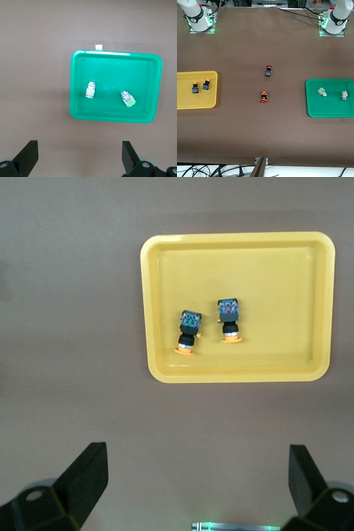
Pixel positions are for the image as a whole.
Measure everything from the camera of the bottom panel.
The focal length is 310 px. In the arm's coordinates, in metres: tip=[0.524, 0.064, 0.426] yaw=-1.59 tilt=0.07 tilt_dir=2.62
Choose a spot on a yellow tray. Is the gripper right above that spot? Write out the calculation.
Yellow tray: at (284, 281)
Spot straight below the gripper: (222, 331)
Offset right in the image ≈ 0.114 m
Offset up in the image ≈ 0.087 m
Image right, in the arm's axes = (cos(yaw), sin(yaw)) = (cos(-1.59), sin(-1.59)) = (-0.019, -1.000)
Image up, in the arm's axes = (-sin(yaw), cos(yaw)) = (1.000, -0.019)
Move = offset right * image right + offset up * image up = 0.114 * (-0.019, -1.000) + 0.087 * (1.000, -0.019) = (0.085, -0.116) m
Goal = tip + move = (0.524, 0.064) + (0.085, -0.116) = (0.609, -0.052) m
Distance to move = sqrt(0.085^2 + (-0.116)^2) = 0.144 m
Lined up (within 0.02 m)? 0.144 >= 0.02, so no
